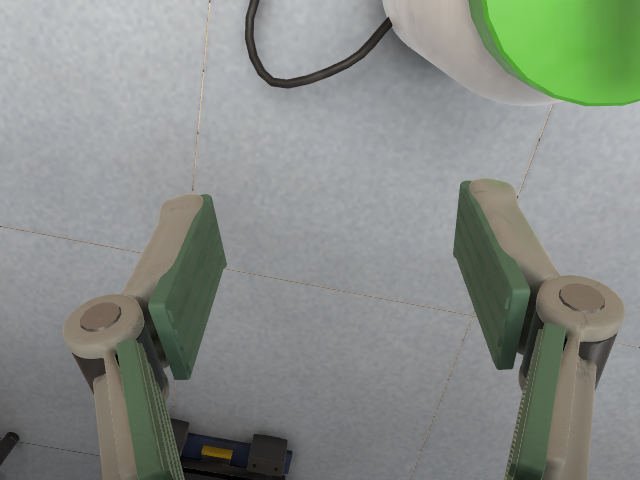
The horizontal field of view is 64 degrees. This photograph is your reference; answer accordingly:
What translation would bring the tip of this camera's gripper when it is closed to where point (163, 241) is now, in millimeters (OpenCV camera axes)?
(-41, -1, -15)

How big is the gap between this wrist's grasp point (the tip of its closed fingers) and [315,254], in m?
0.718

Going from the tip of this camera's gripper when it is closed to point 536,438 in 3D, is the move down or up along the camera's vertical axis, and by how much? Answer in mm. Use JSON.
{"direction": "down", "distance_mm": 28}

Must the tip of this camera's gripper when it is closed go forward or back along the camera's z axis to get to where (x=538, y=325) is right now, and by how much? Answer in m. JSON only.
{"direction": "back", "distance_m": 0.038}

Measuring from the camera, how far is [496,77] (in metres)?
0.338

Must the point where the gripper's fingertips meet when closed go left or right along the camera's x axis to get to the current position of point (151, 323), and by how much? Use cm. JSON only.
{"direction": "left", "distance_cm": 4.2}

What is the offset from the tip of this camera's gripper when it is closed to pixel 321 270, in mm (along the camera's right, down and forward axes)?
(-2, 50, 729)

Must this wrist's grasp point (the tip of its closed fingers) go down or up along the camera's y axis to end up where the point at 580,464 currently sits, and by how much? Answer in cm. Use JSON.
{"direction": "down", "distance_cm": 3.3}

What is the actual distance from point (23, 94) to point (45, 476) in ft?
2.690

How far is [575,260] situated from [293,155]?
48.8cm

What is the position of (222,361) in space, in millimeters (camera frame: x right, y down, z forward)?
(-182, 226, 956)

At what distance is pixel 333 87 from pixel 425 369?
0.530 metres

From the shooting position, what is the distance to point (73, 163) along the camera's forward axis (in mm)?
806

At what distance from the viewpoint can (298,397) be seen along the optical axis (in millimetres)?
984

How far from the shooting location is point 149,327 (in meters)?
0.113

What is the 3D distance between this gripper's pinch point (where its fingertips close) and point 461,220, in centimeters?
3.3

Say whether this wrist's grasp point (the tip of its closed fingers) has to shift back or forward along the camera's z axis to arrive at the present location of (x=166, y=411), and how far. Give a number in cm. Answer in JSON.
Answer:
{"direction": "back", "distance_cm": 3.1}

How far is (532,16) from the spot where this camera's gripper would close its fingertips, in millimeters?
199

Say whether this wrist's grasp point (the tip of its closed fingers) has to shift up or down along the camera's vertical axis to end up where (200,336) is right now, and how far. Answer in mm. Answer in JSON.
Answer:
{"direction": "down", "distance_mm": 22}

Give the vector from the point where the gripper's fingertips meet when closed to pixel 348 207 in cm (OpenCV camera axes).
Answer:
(4.1, -5.3, 67.9)
